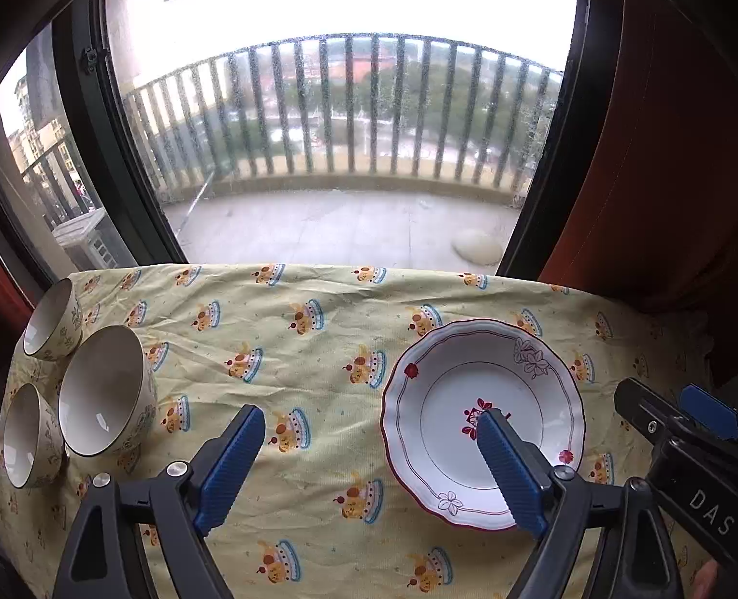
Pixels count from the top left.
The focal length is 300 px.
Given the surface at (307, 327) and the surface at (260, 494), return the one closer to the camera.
The surface at (260, 494), it seems.
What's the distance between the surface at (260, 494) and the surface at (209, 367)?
Close to 5.3 in.
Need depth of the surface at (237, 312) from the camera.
Looks like 11.8 in.
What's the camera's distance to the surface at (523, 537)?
About 6.3 in from the camera.
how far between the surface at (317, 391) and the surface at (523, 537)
It's about 8.8 in.
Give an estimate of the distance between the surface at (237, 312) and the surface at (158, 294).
It comes to 5.2 in.
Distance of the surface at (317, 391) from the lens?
About 9.8 in.
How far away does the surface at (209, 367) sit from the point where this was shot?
Approximately 10.2 in.
